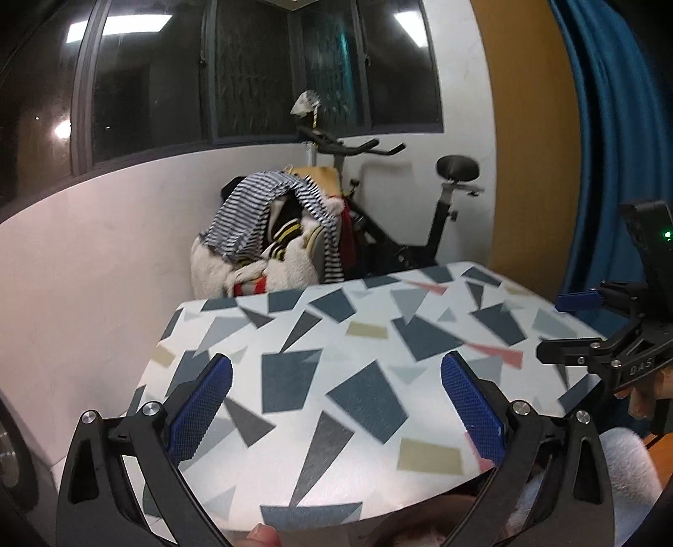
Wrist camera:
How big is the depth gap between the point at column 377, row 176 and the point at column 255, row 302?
77 cm

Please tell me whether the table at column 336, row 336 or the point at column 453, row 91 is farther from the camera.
The point at column 453, row 91

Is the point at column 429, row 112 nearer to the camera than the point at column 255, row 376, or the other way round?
The point at column 255, row 376

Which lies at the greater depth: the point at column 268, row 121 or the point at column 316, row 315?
The point at column 268, row 121

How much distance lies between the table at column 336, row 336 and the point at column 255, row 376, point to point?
18 cm

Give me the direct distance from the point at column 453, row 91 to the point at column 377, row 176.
70 cm

